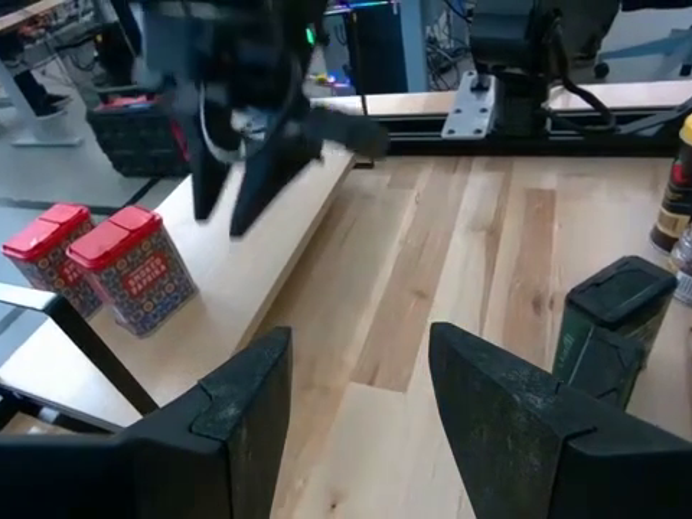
the red-lidded tin at (126, 254) breadth = 65 millimeters
camera depth of the red-lidded tin at (126, 254) = 336 millimeters
